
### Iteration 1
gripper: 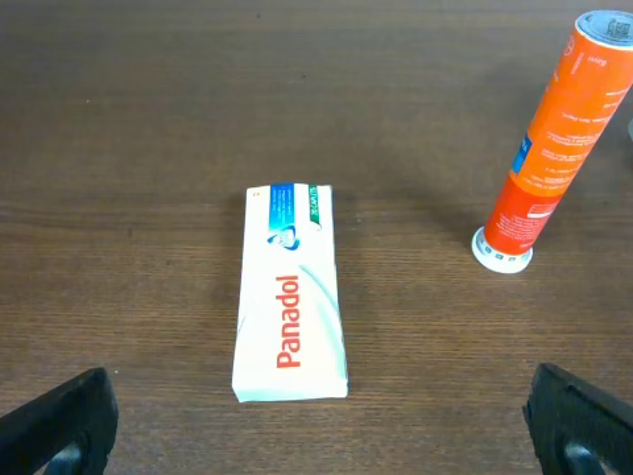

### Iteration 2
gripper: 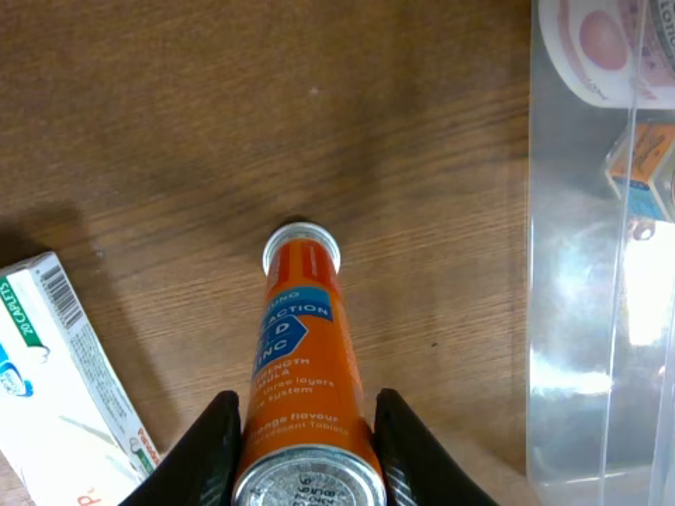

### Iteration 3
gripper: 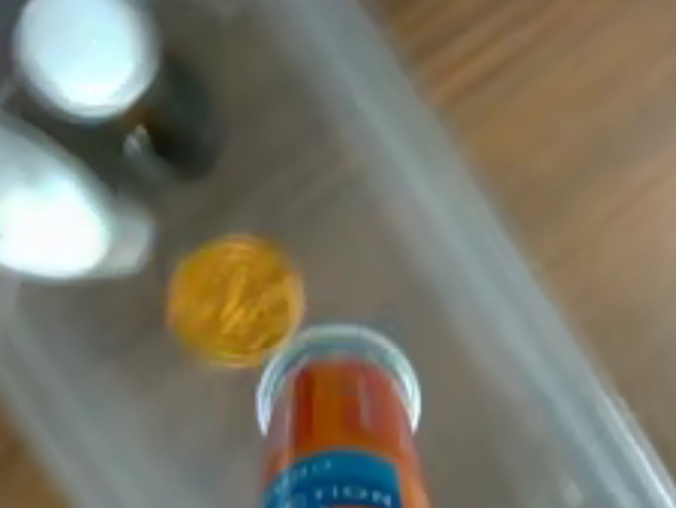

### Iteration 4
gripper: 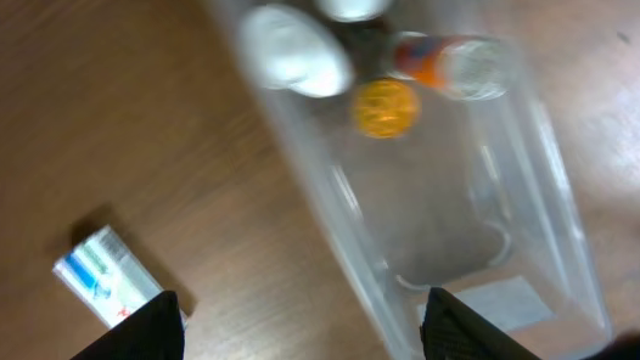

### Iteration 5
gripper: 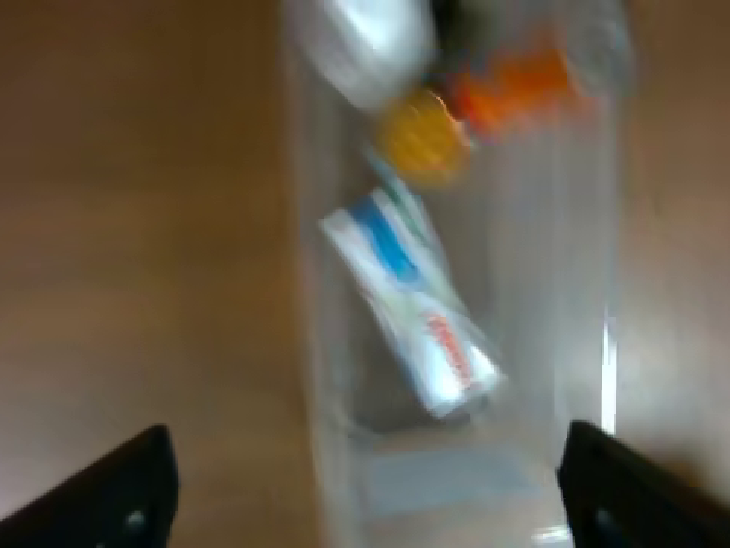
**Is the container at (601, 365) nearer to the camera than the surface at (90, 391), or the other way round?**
The surface at (90, 391)

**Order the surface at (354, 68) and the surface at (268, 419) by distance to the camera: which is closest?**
The surface at (354, 68)

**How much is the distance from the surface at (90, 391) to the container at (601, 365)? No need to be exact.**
33 centimeters

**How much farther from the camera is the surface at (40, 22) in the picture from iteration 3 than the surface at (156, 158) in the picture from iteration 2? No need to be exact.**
5 centimeters

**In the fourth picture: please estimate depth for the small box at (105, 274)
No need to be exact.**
34 centimeters

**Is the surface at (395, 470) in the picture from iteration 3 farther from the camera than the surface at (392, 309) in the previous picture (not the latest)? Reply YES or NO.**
NO

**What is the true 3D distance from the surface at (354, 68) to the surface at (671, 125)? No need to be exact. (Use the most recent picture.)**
23 centimeters

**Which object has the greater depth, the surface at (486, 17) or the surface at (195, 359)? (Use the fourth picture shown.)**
The surface at (195, 359)

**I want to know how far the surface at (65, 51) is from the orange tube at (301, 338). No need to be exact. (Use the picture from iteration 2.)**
16 centimeters

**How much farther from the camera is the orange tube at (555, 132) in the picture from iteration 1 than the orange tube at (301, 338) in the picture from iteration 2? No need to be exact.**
6 centimeters

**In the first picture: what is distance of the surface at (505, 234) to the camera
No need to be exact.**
23 centimeters

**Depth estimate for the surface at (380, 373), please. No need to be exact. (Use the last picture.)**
31 centimeters

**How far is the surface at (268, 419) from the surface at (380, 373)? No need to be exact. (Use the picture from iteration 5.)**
8 centimeters

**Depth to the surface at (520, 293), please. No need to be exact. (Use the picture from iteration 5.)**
33 centimeters

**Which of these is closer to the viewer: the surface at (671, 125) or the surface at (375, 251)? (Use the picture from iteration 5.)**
The surface at (375, 251)

